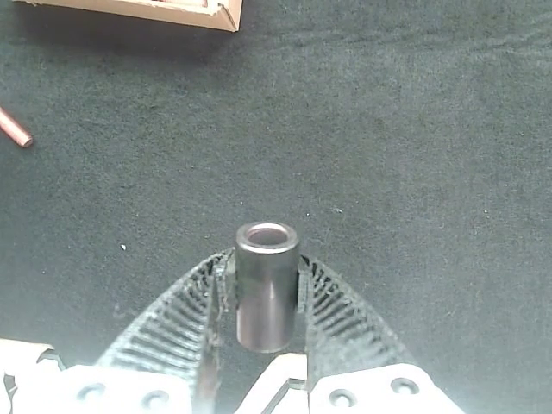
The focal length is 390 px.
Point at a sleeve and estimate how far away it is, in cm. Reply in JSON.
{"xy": [264, 289], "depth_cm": 11.7}
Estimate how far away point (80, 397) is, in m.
0.071
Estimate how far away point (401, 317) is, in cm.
25.2
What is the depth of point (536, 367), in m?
0.243
